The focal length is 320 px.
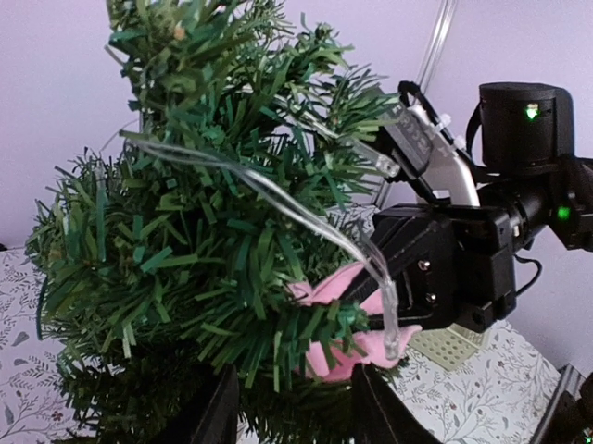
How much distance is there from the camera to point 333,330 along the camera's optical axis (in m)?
0.08

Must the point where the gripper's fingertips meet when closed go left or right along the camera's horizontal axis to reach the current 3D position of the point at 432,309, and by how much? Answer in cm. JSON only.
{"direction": "right", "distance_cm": 7.6}

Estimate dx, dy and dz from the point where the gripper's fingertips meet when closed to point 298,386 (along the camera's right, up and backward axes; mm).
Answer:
(2, -14, -17)

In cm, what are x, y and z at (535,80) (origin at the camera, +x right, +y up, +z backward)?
(55.4, 31.7, -53.2)

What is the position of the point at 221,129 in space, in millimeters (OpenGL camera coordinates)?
(-22, 27, -92)

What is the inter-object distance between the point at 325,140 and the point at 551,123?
6.57 inches

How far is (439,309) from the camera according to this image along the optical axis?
0.519 feet

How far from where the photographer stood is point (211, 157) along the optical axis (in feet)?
0.22

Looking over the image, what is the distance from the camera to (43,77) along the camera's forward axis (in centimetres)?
34.4

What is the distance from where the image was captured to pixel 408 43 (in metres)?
0.68

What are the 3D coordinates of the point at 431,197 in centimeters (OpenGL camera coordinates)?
(8.1, 1.2, -17.5)

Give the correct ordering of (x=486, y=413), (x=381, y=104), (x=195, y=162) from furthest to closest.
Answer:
(x=486, y=413) → (x=381, y=104) → (x=195, y=162)

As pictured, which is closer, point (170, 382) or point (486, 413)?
point (170, 382)

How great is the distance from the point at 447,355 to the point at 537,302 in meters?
0.36

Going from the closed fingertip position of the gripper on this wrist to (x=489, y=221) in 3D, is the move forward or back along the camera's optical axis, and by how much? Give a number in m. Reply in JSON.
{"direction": "forward", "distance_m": 0.043}

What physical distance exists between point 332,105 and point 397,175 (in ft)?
0.26

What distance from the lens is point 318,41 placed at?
9.5 cm

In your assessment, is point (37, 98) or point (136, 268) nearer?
point (136, 268)

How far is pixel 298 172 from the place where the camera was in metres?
0.10

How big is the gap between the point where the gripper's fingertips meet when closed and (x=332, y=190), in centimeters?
6.3

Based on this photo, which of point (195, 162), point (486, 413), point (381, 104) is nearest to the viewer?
point (195, 162)

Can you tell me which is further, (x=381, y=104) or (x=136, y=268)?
(x=381, y=104)

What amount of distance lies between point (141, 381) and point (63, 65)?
1.584 ft

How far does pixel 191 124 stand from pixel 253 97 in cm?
3.2

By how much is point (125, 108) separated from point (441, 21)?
795 millimetres

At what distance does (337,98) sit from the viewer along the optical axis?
4.13 inches

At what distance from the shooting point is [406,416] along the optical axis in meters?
0.06
